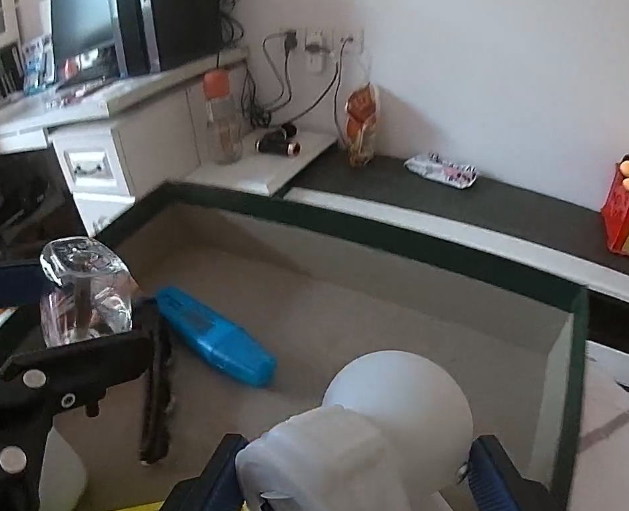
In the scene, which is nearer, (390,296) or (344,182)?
(390,296)

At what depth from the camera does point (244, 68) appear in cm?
119.1

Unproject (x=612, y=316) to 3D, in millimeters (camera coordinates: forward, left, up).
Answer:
(718, -645, -102)

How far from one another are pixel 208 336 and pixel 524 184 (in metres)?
1.071

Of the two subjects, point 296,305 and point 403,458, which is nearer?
point 403,458

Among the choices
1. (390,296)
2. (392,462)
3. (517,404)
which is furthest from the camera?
(390,296)

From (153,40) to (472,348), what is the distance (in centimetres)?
104.9

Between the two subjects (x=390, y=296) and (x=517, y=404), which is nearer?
(x=517, y=404)

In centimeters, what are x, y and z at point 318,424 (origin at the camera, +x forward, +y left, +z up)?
(8.7, -0.1, -3.8)

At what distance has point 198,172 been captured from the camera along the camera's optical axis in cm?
110.2

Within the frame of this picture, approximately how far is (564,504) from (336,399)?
0.275ft

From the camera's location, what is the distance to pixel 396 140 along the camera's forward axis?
1.149 metres

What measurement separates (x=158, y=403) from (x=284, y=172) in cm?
90.1

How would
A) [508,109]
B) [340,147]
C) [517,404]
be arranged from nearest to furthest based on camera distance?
[517,404] < [508,109] < [340,147]

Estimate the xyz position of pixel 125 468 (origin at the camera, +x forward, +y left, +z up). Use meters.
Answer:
(0.166, 0.096, -0.098)

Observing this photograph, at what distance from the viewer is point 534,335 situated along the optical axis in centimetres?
20.1

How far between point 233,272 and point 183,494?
0.205 m

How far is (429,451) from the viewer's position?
9.0cm

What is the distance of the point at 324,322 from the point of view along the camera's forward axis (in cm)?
23.5

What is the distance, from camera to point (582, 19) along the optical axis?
71.8 cm

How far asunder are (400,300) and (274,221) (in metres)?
0.090

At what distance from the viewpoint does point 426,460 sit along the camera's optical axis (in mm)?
89

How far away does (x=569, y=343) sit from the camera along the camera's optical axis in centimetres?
16.8
